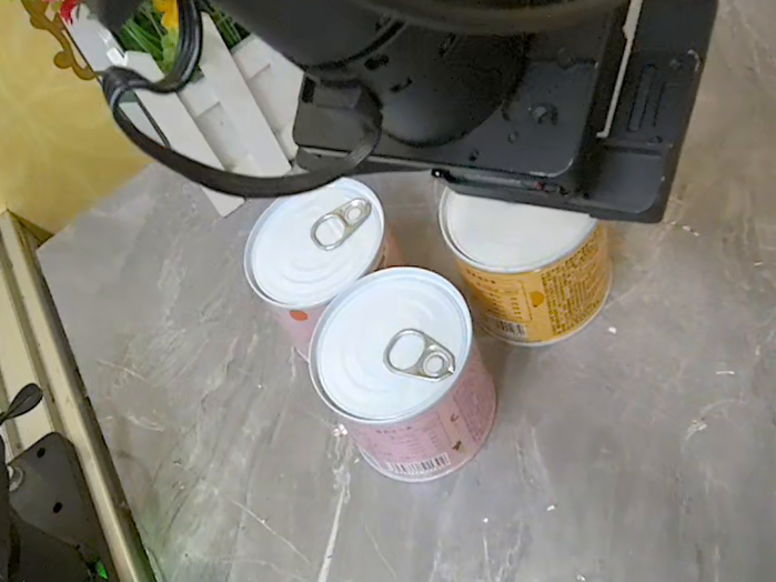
Measured across, the pink can located at (404, 382) comes to 2.7 inches.
The distance from the camera to the pink can located at (404, 382) is 12.7 inches.
